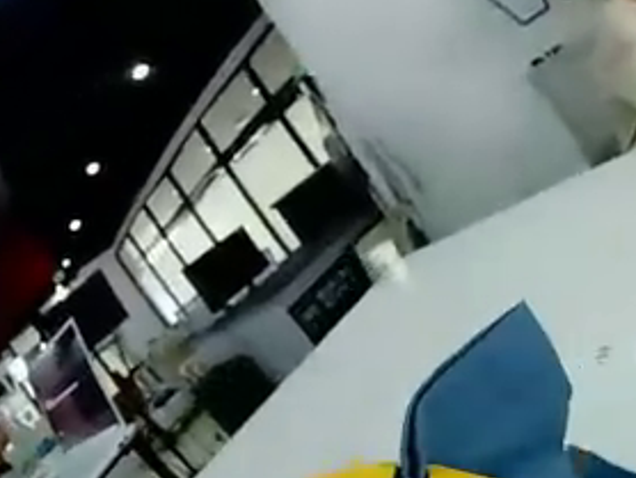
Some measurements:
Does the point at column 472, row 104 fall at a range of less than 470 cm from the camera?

yes

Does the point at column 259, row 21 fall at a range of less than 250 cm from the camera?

no

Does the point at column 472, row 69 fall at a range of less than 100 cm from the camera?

no

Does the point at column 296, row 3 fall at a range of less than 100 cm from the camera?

no

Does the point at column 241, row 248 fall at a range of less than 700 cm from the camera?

yes

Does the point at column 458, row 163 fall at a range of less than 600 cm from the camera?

yes

